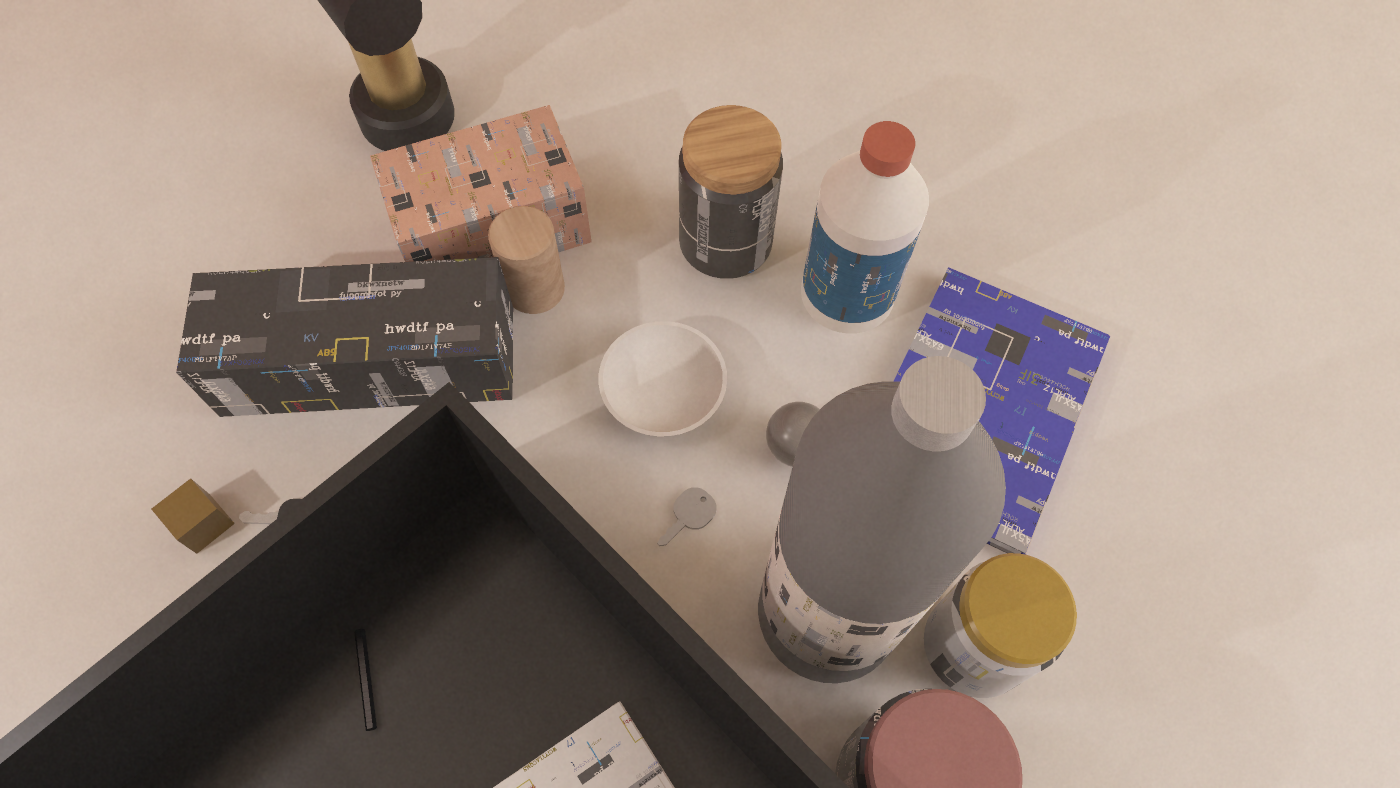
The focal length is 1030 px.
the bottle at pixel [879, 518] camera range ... 15.5 in
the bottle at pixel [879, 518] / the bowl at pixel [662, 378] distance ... 12.9 in
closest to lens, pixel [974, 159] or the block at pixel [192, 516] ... the block at pixel [192, 516]
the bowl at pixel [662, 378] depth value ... 27.6 in
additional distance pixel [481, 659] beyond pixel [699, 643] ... 4.3 in
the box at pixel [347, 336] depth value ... 25.2 in
